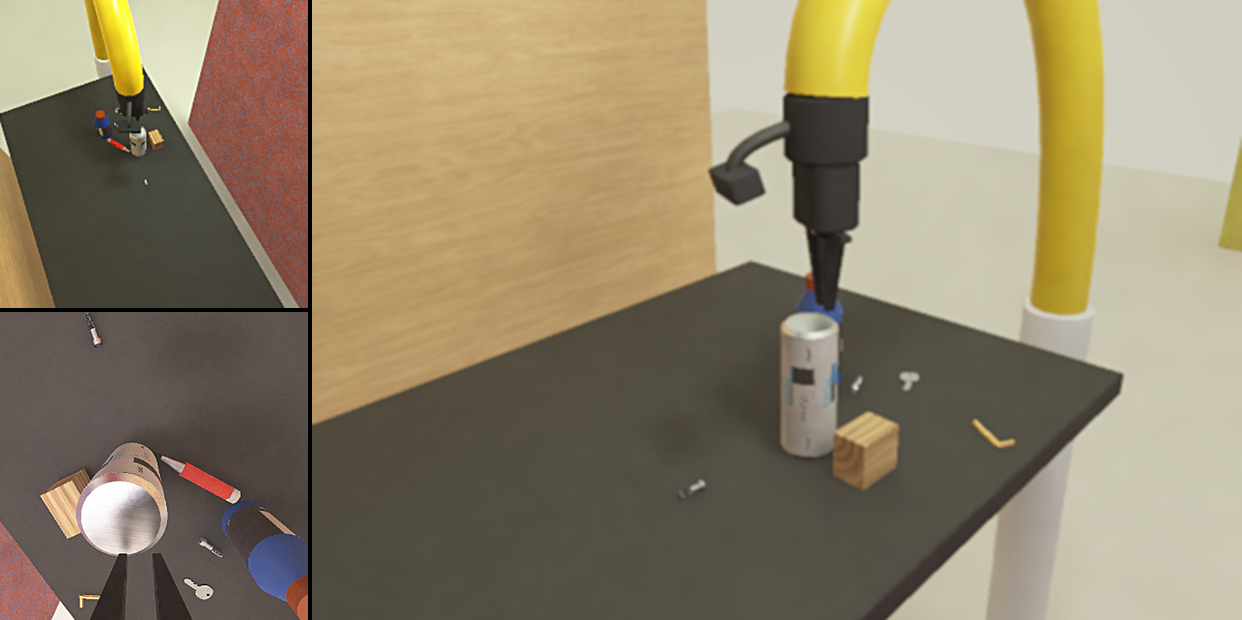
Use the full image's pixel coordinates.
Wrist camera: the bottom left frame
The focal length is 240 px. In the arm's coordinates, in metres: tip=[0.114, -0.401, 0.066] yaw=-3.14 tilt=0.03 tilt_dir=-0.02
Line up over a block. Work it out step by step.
Block: at (66, 501)
Going straight down, the gripper lands at: (140, 551)
Gap right in the picture ≈ -0.072 m
Gap up in the picture ≈ -0.002 m
Picture right, in the arm's axes = (cos(yaw), sin(yaw)) = (cos(-3.14), sin(-3.14)) = (-1.000, -0.002)
Picture up, in the arm's axes = (-sin(yaw), cos(yaw)) = (0.002, -1.000)
Move = gap right · picture right + gap up · picture up = -0.072 · (-1.000, -0.002) + (-0.002) · (0.002, -1.000) = (0.072, 0.002) m
Goal = tip + move = (0.114, -0.401) + (0.072, 0.002) = (0.186, -0.399) m
Distance to move = √(0.072² + 0.002²) = 0.072 m
Already lined up (within 0.02 m)? 0.072 ≥ 0.02, so no
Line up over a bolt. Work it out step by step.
Bolt: at (204, 543)
Going straight down, the gripper lands at: (140, 551)
Gap right in the picture ≈ 0.071 m
Gap up in the picture ≈ -0.069 m (measured in the arm's xy plane; from this camera angle, the point appears above the landing spot)
Picture right, in the arm's axes = (cos(yaw), sin(yaw)) = (cos(-3.14), sin(-3.14)) = (-1.000, -0.002)
Picture up, in the arm's axes = (-sin(yaw), cos(yaw)) = (0.002, -1.000)
Move = gap right · picture right + gap up · picture up = 0.071 · (-1.000, -0.002) + (-0.069) · (0.002, -1.000) = (-0.071, 0.069) m
Goal = tip + move = (0.114, -0.401) + (-0.071, 0.069) = (0.043, -0.332) m
Distance to move = √((-0.071)² + 0.069²) = 0.099 m
Already lined up (within 0.02 m)? 0.099 ≥ 0.02, so no
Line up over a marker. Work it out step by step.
Marker: at (203, 479)
Going straight down, the gripper lands at: (140, 551)
Gap right in the picture ≈ 0.062 m
Gap up in the picture ≈ 0.010 m
Picture right, in the arm's axes = (cos(yaw), sin(yaw)) = (cos(-3.14), sin(-3.14)) = (-1.000, -0.002)
Picture up, in the arm's axes = (-sin(yaw), cos(yaw)) = (0.002, -1.000)
Move = gap right · picture right + gap up · picture up = 0.062 · (-1.000, -0.002) + 0.010 · (0.002, -1.000) = (-0.062, -0.010) m
Goal = tip + move = (0.114, -0.401) + (-0.062, -0.010) = (0.052, -0.411) m
Distance to move = √((-0.062)² + (-0.010)²) = 0.063 m
Already lined up (within 0.02 m)? 0.063 ≥ 0.02, so no
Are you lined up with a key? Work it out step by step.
Key: at (200, 589)
Going straight down, the gripper lands at: (140, 551)
Gap right in the picture ≈ 0.072 m
Gap up in the picture ≈ -0.138 m
Picture right, in the arm's axes = (cos(yaw), sin(yaw)) = (cos(-3.14), sin(-3.14)) = (-1.000, -0.002)
Picture up, in the arm's axes = (-sin(yaw), cos(yaw)) = (0.002, -1.000)
Move = gap right · picture right + gap up · picture up = 0.072 · (-1.000, -0.002) + (-0.138) · (0.002, -1.000) = (-0.072, 0.138) m
Goal = tip + move = (0.114, -0.401) + (-0.072, 0.138) = (0.042, -0.263) m
Distance to move = √((-0.072)² + 0.138²) = 0.156 m
Lined up (within 0.02 m)? 0.156 ≥ 0.02, so no
